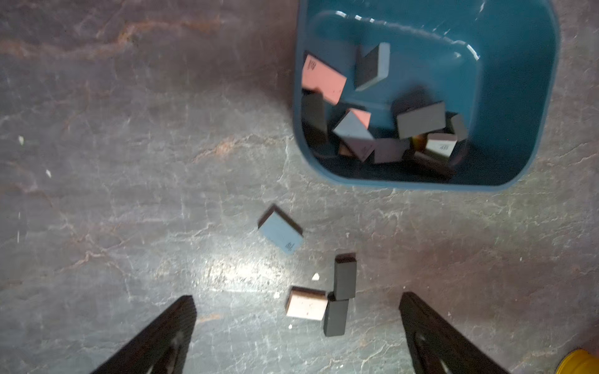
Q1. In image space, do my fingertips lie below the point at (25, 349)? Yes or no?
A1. no

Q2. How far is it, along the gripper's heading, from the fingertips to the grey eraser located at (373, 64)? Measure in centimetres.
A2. 14.6 centimetres

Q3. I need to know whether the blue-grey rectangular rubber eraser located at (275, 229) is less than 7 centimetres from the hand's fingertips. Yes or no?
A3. no

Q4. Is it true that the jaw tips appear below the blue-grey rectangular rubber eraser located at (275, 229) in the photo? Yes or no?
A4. yes

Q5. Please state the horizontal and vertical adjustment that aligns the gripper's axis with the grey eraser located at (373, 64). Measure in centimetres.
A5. right 6.7 centimetres; up 9.4 centimetres

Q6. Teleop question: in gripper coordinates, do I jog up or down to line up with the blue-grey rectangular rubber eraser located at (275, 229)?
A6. down

